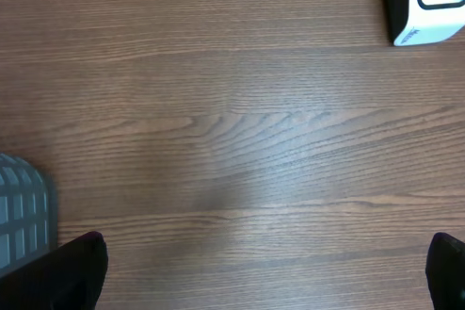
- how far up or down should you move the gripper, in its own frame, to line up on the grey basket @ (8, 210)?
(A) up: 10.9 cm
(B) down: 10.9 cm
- B
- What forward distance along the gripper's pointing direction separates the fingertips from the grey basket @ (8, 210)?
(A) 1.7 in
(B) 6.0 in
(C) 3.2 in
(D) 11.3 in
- B
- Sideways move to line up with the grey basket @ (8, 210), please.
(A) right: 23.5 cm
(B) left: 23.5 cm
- B
